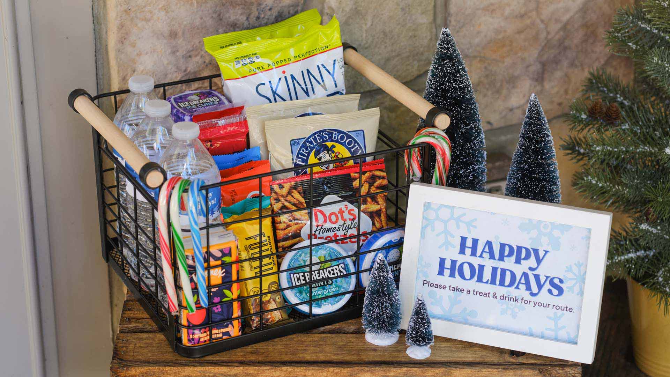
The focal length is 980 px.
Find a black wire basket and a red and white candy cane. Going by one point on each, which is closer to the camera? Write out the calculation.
Black wire basket: pixel (144, 241), depth ≈ 106.0 cm
Red and white candy cane: pixel (165, 243), depth ≈ 94.8 cm
Depths: 94.8 < 106.0
Closer: red and white candy cane
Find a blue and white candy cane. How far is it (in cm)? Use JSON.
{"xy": [195, 235], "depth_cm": 94.1}
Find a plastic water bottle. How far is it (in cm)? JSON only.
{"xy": [129, 127], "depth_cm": 111.3}
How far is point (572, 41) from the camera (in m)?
1.479
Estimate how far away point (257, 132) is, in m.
1.125
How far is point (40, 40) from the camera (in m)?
1.151
